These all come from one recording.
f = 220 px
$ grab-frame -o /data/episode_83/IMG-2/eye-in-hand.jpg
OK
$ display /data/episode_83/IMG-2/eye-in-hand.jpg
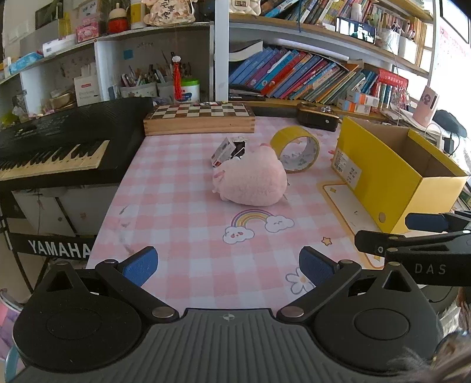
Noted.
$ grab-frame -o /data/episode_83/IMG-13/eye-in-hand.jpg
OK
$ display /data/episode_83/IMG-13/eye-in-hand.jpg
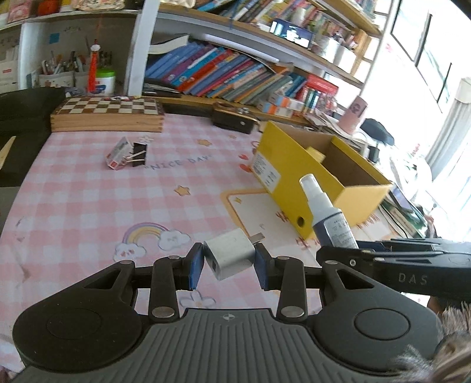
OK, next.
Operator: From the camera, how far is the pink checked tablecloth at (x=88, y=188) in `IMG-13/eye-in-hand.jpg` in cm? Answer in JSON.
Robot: {"value_cm": 30.2}
